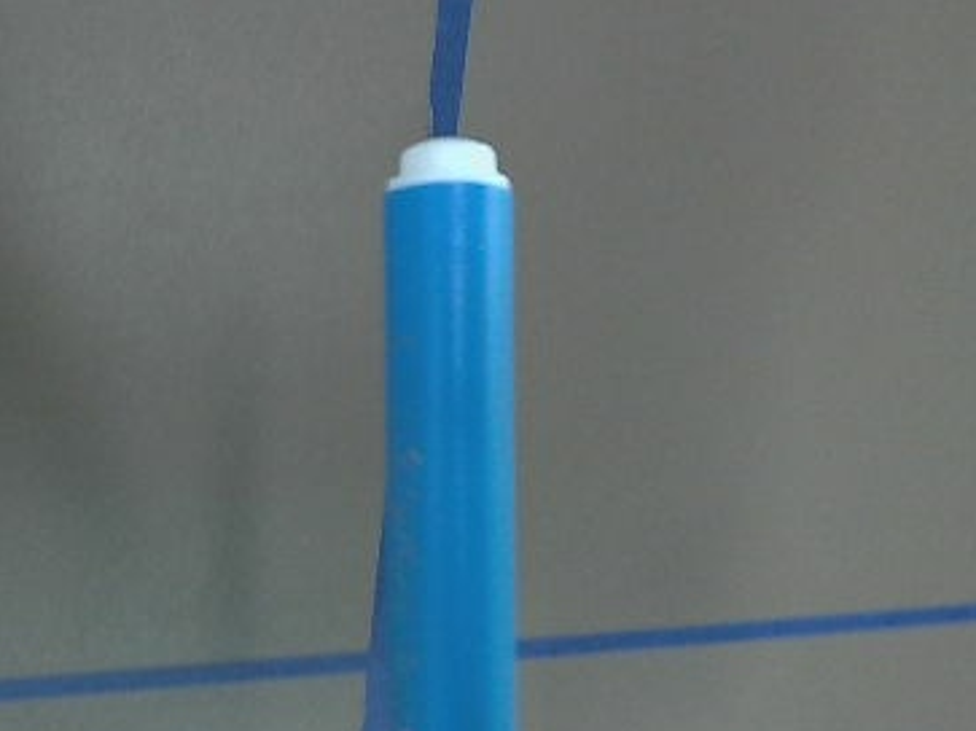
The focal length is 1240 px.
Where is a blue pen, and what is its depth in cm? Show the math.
Position in the image: (444, 205)
Edge pixels: (385, 538), (511, 537)
Span in pixels = √((511 - 385)² + (538 - 537)²) = 126 px
Actual span ≈ 1.4 cm
Distance = focal length × actual span / span in pixels = 1240 × 1.4 / 126 = 13.8 cm
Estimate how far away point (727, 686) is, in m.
0.499
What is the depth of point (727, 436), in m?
0.441
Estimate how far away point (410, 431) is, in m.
0.138
